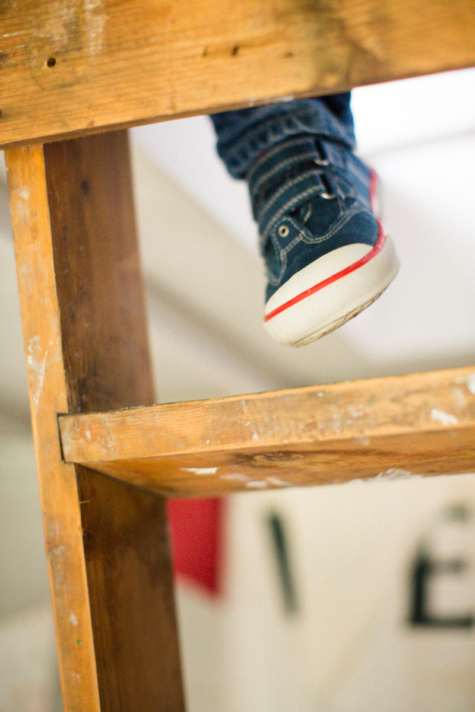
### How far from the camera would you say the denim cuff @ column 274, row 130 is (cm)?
36.2 cm

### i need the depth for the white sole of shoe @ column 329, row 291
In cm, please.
30.9 cm

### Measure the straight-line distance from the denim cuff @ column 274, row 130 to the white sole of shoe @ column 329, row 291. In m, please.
0.110 m

